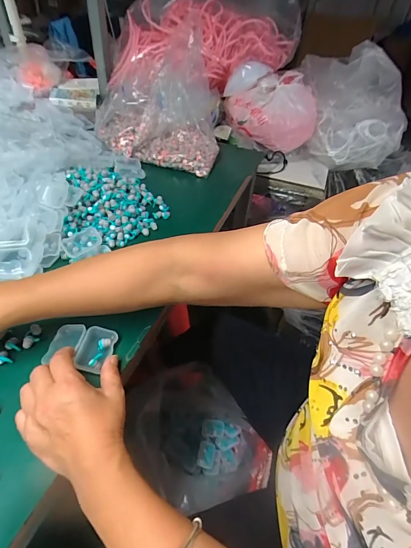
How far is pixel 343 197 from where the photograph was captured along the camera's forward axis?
27.1 cm

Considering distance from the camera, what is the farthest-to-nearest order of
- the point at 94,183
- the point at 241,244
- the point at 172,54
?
1. the point at 172,54
2. the point at 94,183
3. the point at 241,244

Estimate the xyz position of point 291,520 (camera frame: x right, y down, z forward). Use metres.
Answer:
(0.094, 0.270, 0.351)

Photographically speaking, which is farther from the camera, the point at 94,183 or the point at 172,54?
the point at 172,54

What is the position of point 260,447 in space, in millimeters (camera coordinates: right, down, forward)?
(95, 302, 555)

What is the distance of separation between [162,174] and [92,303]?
464 mm

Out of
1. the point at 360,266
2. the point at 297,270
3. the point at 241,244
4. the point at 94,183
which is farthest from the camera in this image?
the point at 94,183

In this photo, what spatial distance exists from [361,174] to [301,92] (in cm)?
27.9

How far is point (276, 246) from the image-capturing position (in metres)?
0.281

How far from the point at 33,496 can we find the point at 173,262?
242 millimetres

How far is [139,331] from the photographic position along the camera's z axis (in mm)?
401

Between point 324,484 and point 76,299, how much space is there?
11.78 inches

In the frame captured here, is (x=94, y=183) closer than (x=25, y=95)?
Yes

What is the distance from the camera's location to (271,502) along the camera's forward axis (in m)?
0.452

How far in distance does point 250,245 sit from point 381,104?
92.9cm

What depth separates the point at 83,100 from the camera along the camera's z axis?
2.875 feet

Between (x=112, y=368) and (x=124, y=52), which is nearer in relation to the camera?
(x=112, y=368)

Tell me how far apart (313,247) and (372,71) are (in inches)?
35.16

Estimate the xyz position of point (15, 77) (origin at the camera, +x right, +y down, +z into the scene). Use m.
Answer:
(-0.505, -0.523, 0.847)

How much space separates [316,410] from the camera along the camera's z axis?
30.2 centimetres

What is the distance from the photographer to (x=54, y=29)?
5.415 ft

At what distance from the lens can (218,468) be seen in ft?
2.354

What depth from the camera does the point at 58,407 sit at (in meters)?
0.284
